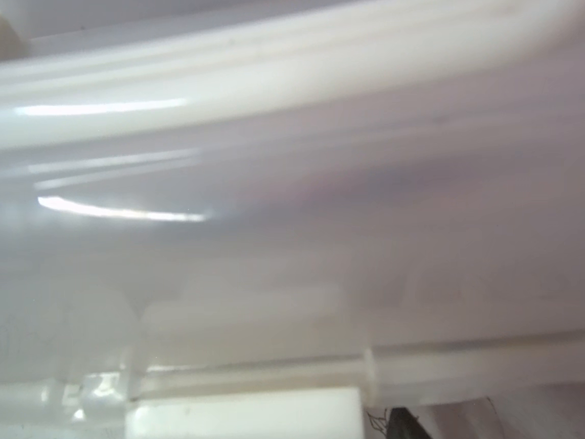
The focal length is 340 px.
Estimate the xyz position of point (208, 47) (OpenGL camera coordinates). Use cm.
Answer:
(-1.3, 2.4, -5.2)

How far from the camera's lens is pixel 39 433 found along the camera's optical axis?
0.143 meters

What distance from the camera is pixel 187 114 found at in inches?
1.95

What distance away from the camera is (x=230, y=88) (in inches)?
1.96

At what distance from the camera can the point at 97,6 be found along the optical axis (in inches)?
2.79

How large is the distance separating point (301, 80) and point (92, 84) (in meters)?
0.031

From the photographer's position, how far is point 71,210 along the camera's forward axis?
0.050 m

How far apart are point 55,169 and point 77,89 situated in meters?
0.012

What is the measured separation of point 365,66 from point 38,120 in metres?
0.048

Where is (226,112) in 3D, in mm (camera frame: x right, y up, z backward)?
(-10, 14, -50)

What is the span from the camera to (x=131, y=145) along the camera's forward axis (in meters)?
0.050

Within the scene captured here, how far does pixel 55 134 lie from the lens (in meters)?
0.050

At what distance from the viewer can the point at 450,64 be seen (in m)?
0.051

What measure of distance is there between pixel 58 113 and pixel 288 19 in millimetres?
37

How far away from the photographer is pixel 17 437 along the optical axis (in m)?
0.143

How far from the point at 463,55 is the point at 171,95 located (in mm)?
42

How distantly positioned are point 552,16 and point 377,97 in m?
0.029

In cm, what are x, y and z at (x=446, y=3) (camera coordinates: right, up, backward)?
(2.3, 3.0, -5.4)
